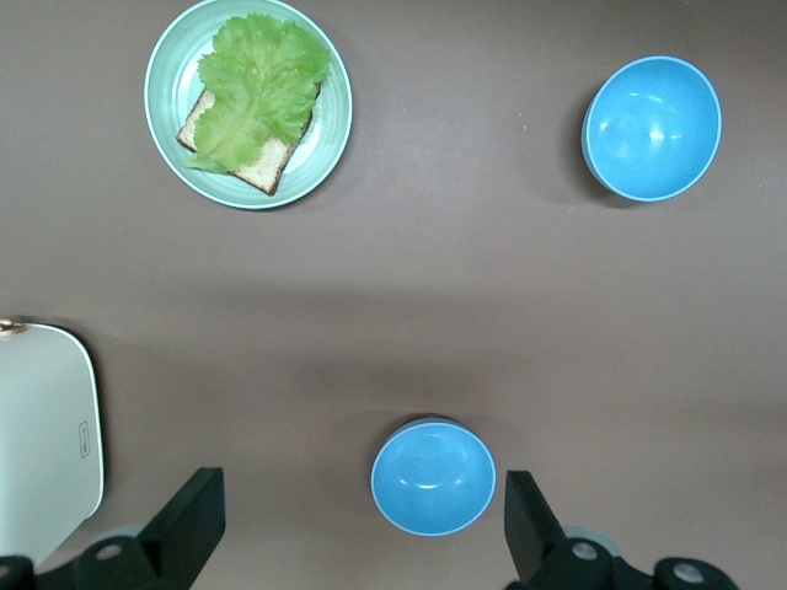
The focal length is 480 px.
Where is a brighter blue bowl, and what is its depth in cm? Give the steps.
Pixel: (652, 129)
Opposite edges: (606, 82), (700, 176)
Span in pixels = √((700 - 606)² + (176 - 82)²) = 133 px
Real span ≈ 13.2 cm
Depth = focal length · real span / span in pixels = 480 · 13.2 / 133 = 47.6 cm
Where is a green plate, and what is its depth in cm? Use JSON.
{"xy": [166, 55], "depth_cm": 46.0}
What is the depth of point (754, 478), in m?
0.590
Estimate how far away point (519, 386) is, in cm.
55.5
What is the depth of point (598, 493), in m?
0.585
